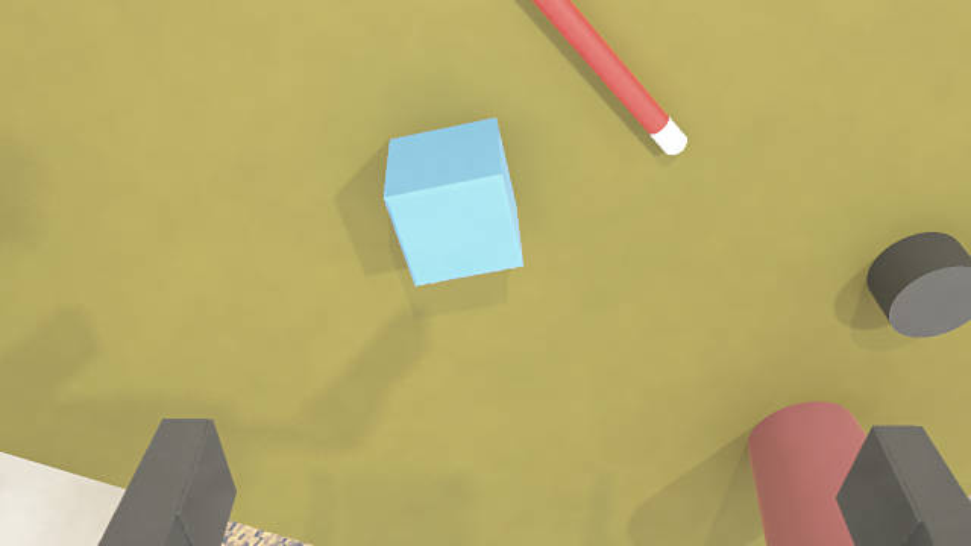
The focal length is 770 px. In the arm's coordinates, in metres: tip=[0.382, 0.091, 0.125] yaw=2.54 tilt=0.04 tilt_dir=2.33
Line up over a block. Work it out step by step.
Block: pixel (452, 202)
Going straight down, the gripper lands at: (497, 73)
Offset right in the picture ~ -0.014 m
Offset up in the picture ~ -0.024 m
Picture right, in the arm's axes = (cos(yaw), sin(yaw)) = (cos(2.54), sin(2.54)) = (-0.824, 0.566)
Picture up, in the arm's axes = (-sin(yaw), cos(yaw)) = (-0.566, -0.824)
Move = offset right * picture right + offset up * picture up = -0.014 * (-0.824, 0.566) + (-0.024) * (-0.566, -0.824) = (0.025, 0.012) m
Target = tip + move = (0.382, 0.091) + (0.025, 0.012) = (0.407, 0.103) m
Length of the move = sqrt(0.025**2 + 0.012**2) = 0.028 m
Already lined up (within 0.02 m)? 0.028 >= 0.02, so no
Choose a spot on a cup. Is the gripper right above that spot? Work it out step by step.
Cup: pixel (804, 472)
Going straight down, the gripper lands at: (497, 73)
Offset right in the picture ~ 0.129 m
Offset up in the picture ~ -0.160 m
Picture right, in the arm's axes = (cos(yaw), sin(yaw)) = (cos(2.54), sin(2.54)) = (-0.824, 0.566)
Picture up, in the arm's axes = (-sin(yaw), cos(yaw)) = (-0.566, -0.824)
Move = offset right * picture right + offset up * picture up = 0.129 * (-0.824, 0.566) + (-0.160) * (-0.566, -0.824) = (-0.016, 0.205) m
Target = tip + move = (0.382, 0.091) + (-0.016, 0.205) = (0.366, 0.296) m
Length of the move = sqrt((-0.016)**2 + 0.205**2) = 0.206 m
Lined up (within 0.02 m)? 0.206 >= 0.02, so no
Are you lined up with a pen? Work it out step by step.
Pen: pixel (613, 73)
Going straight down, the gripper lands at: (497, 73)
Offset right in the picture ~ 0.034 m
Offset up in the picture ~ 0.003 m
Picture right, in the arm's axes = (cos(yaw), sin(yaw)) = (cos(2.54), sin(2.54)) = (-0.824, 0.566)
Picture up, in the arm's axes = (-sin(yaw), cos(yaw)) = (-0.566, -0.824)
Move = offset right * picture right + offset up * picture up = 0.034 * (-0.824, 0.566) + 0.003 * (-0.566, -0.824) = (-0.030, 0.017) m
Target = tip + move = (0.382, 0.091) + (-0.030, 0.017) = (0.352, 0.108) m
Length of the move = sqrt((-0.030)**2 + 0.017**2) = 0.034 m
Lined up (within 0.02 m)? 0.034 >= 0.02, so no
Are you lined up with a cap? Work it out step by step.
Cap: pixel (923, 284)
Going straight down, the gripper lands at: (497, 73)
Offset right in the picture ~ 0.153 m
Offset up in the picture ~ -0.072 m
Picture right, in the arm's axes = (cos(yaw), sin(yaw)) = (cos(2.54), sin(2.54)) = (-0.824, 0.566)
Picture up, in the arm's axes = (-sin(yaw), cos(yaw)) = (-0.566, -0.824)
Move = offset right * picture right + offset up * picture up = 0.153 * (-0.824, 0.566) + (-0.072) * (-0.566, -0.824) = (-0.085, 0.146) m
Target = tip + move = (0.382, 0.091) + (-0.085, 0.146) = (0.297, 0.237) m
Length of the move = sqrt((-0.085)**2 + 0.146**2) = 0.169 m
Lined up (within 0.02 m)? 0.169 >= 0.02, so no
